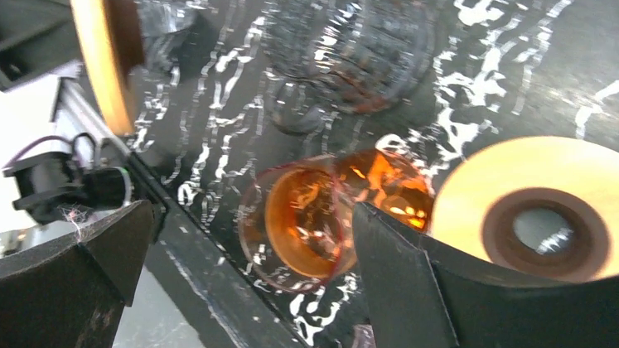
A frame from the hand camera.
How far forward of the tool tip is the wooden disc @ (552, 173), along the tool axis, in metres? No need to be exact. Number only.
0.04

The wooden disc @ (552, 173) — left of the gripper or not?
nope

